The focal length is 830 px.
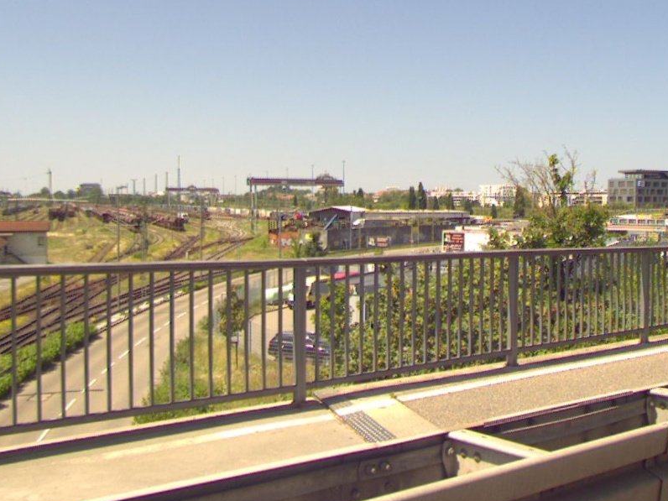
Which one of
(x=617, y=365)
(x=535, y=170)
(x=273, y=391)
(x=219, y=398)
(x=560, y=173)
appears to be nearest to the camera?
(x=617, y=365)

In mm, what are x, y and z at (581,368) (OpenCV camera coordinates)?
(2119, 976, 7119)

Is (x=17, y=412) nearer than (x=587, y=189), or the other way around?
(x=587, y=189)

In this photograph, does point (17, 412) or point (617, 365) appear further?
point (17, 412)

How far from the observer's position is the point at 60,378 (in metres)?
44.8

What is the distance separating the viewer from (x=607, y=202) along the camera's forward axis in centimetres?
1840

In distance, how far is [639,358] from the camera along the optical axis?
7764 mm

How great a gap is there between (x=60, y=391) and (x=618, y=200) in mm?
31427

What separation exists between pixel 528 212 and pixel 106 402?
88.1 ft

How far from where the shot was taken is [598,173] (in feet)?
57.8

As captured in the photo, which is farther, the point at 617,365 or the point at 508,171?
the point at 508,171

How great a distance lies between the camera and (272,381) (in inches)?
1425

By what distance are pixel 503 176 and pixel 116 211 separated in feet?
176

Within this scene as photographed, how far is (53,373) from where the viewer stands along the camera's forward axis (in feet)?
151

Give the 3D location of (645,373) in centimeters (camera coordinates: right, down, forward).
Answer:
(266, 100, 706)

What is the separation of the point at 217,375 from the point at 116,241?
28841 mm

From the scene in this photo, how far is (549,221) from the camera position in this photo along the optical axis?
1841 cm

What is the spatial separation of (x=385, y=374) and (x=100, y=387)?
36263mm

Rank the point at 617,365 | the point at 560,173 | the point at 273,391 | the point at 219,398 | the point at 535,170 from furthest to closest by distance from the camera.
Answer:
the point at 219,398, the point at 273,391, the point at 560,173, the point at 535,170, the point at 617,365

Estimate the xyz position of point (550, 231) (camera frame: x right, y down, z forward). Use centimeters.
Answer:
(472, -41, 1806)

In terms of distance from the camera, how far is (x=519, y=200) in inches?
733

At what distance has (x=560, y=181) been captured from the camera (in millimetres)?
18459

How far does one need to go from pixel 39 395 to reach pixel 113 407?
4.56m
